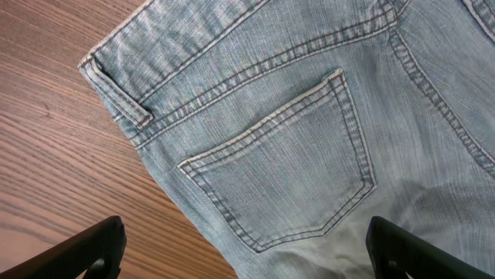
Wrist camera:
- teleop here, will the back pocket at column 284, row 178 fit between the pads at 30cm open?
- Yes
